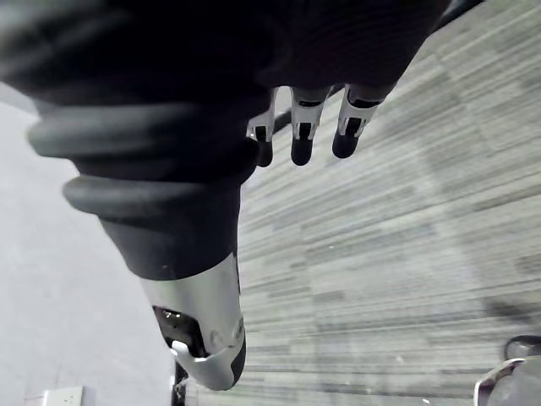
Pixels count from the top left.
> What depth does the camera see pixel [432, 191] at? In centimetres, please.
Roughly 54.5 cm from the viewpoint.
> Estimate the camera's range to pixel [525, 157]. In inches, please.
I'd estimate 18.0 in.
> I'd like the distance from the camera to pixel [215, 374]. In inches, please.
It's about 4.2 in away.
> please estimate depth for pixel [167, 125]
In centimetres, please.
Roughly 4.6 cm from the viewpoint.
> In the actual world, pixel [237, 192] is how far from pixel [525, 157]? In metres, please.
Roughly 0.622 m in a straight line.
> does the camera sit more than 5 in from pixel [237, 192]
No
